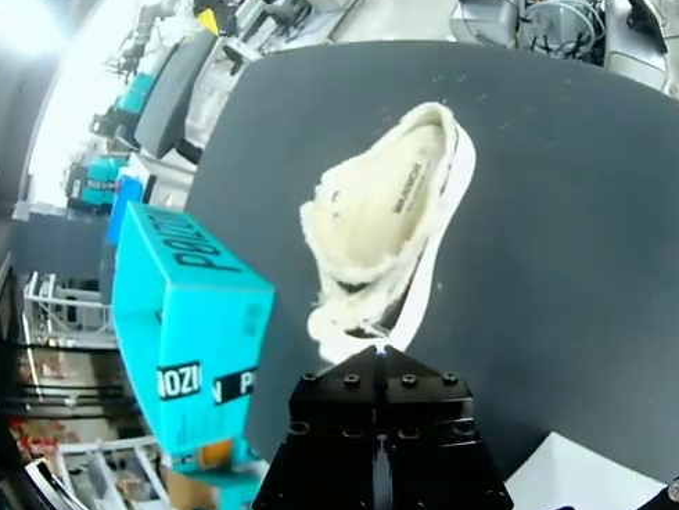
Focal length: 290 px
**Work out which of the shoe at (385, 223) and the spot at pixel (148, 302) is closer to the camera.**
The shoe at (385, 223).

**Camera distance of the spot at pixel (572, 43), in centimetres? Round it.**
57 centimetres.

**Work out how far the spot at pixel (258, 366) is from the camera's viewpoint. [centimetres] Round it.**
41 centimetres.

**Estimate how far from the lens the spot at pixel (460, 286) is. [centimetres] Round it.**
25 centimetres.

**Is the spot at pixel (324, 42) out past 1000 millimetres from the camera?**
Yes.

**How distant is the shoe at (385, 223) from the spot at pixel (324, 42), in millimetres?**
1807 millimetres.

